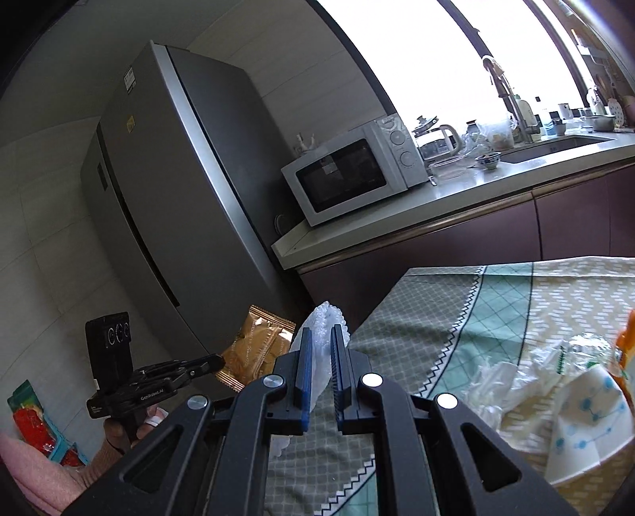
In the comparison between the spot at pixel (265, 265) and the spot at pixel (270, 114), the closer to the camera is the spot at pixel (265, 265).
Comparing the spot at pixel (396, 341) and the spot at pixel (328, 287), the smaller distance from the camera belongs to the spot at pixel (396, 341).
Of the spot at pixel (219, 159) and the spot at pixel (414, 387), the one sitting further away is the spot at pixel (219, 159).
Straight-line distance, the spot at pixel (270, 114) to the spot at pixel (351, 251): 35.4 inches.
The camera depth at the spot at pixel (351, 251) is 25.7 inches.
distance from the spot at pixel (396, 341) to the spot at pixel (265, 265) is roughly 18.8 inches
The estimated distance from the spot at pixel (328, 287) to the spot at pixel (414, 387) is 20.0 inches.
